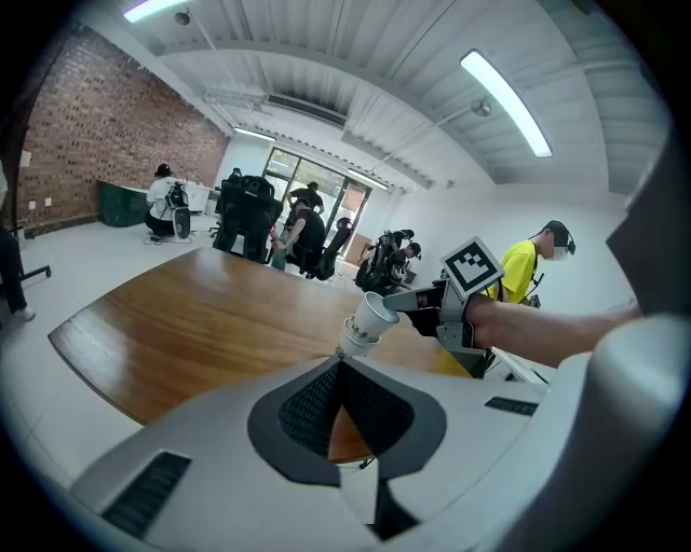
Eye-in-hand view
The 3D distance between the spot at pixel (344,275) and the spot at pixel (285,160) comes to 13.7 ft.
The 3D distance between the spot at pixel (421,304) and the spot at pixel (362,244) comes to 17.6 ft.
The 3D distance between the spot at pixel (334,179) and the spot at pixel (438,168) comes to 10.8 ft.
